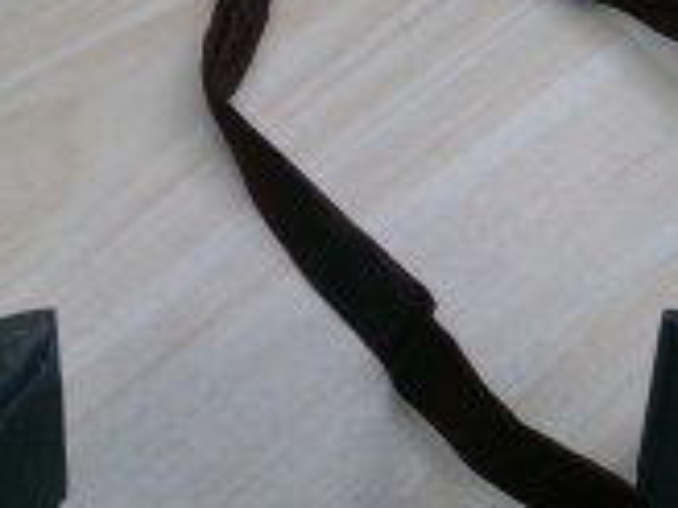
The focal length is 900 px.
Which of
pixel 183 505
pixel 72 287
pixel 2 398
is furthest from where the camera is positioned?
pixel 72 287

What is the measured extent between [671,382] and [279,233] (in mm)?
91

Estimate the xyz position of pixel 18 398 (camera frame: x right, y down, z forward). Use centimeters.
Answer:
(-3.1, 1.4, 8.3)

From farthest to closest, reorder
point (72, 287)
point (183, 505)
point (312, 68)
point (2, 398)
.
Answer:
1. point (312, 68)
2. point (72, 287)
3. point (183, 505)
4. point (2, 398)

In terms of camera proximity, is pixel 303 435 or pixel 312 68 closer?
pixel 303 435

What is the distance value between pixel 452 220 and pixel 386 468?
51 mm

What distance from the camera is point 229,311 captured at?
6.44 inches

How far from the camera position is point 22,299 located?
16.6cm

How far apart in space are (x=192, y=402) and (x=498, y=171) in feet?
0.246

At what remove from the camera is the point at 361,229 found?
0.568ft

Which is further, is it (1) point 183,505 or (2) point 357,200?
(2) point 357,200

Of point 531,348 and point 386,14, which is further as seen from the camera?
point 386,14

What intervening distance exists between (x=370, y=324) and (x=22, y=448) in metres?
0.085

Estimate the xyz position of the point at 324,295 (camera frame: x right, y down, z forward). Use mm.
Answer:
(-3, 8, 165)

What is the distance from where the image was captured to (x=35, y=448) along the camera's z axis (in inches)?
3.44

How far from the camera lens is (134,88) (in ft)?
0.631

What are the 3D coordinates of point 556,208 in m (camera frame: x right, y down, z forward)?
(0.041, -0.008, 0.175)

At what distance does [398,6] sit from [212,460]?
0.365ft

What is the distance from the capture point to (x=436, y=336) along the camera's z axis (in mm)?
157

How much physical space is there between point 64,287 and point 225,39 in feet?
0.216

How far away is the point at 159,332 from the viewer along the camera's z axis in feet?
0.530

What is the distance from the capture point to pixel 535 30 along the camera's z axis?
0.200 m

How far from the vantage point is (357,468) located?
148 millimetres
